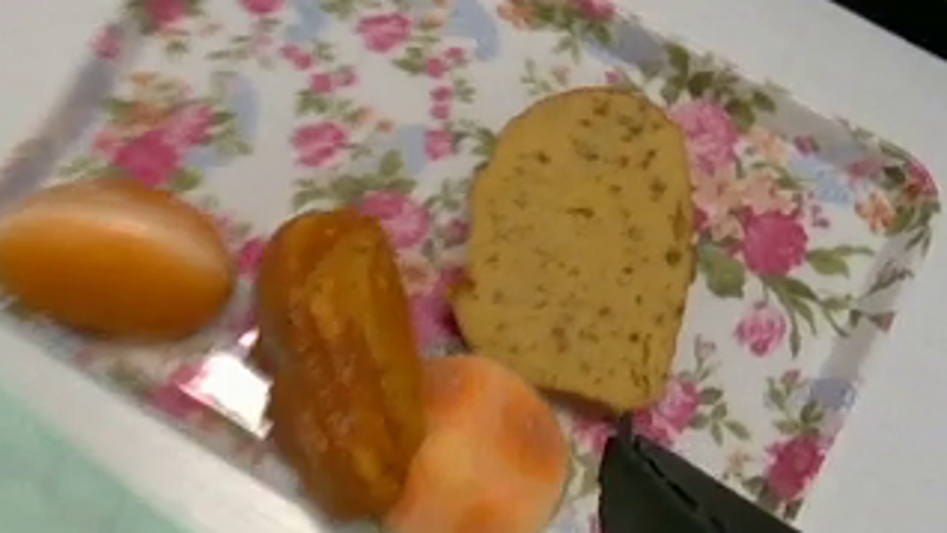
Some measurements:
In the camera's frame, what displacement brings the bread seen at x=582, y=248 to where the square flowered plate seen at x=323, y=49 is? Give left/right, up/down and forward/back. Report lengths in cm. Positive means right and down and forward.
[-8.6, -7.8, 5.0]
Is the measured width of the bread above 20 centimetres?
No.
